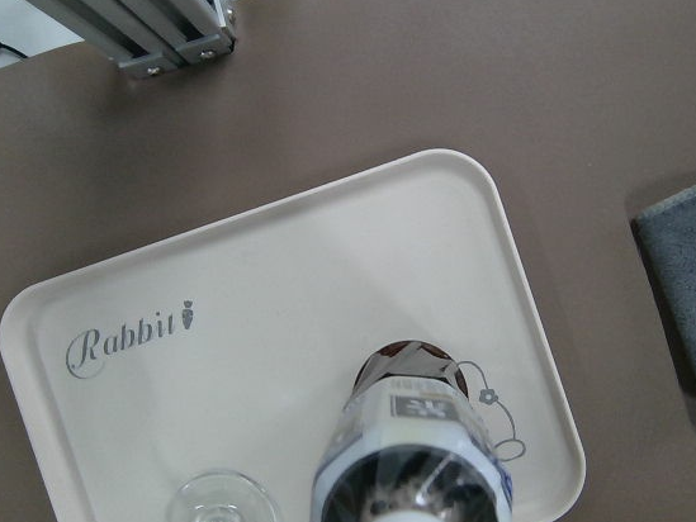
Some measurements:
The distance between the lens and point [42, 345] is 364 millimeters.
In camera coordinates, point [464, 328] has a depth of 336 millimeters.
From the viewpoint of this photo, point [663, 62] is 325 millimeters away.
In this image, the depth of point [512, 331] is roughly 333 millimeters.
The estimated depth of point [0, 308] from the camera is 368 millimeters.
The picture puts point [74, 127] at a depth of 362 millimeters.
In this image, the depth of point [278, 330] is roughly 348 millimeters.
